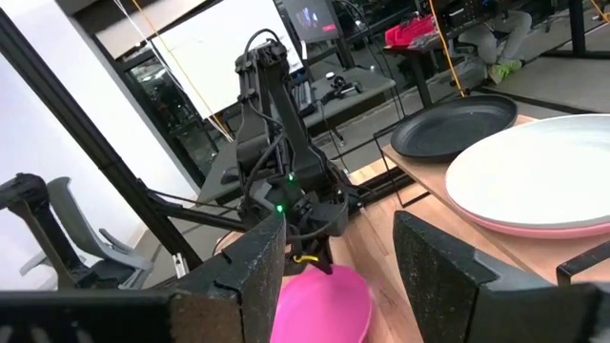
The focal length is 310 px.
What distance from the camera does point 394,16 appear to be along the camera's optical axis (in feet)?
10.547

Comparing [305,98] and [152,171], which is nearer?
[305,98]

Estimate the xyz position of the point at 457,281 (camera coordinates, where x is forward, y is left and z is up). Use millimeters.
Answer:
(66, -32, -24)

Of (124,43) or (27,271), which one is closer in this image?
(27,271)

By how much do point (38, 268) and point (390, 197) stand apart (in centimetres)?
242.5

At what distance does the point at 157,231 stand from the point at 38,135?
2656 mm

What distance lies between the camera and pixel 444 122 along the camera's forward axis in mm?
557

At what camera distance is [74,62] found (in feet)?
9.382

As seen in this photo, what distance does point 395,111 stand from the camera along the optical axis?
3481mm

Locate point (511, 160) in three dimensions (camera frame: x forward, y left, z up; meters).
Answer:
(0.376, -0.245, 0.014)

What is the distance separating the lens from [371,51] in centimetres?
340.9

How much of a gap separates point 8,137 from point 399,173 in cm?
302.5

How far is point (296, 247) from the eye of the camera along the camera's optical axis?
1.590 feet

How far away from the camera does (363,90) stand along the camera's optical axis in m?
1.034

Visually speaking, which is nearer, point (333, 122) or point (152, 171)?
point (333, 122)

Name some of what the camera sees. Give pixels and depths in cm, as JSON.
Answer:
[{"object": "light pink plate", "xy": [536, 231], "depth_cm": 26.7}]

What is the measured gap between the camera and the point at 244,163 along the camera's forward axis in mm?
469

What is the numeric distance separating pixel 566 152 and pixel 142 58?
12.311ft
